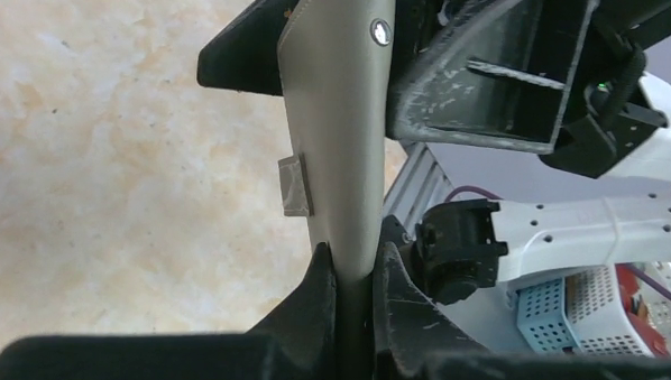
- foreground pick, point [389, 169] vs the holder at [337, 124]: The holder at [337, 124].
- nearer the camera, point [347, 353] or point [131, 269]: Point [347, 353].
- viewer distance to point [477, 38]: 15cm.
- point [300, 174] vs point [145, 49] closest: Point [300, 174].
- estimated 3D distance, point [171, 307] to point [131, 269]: 4cm.
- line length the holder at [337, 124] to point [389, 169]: 56cm.
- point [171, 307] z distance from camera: 35cm.
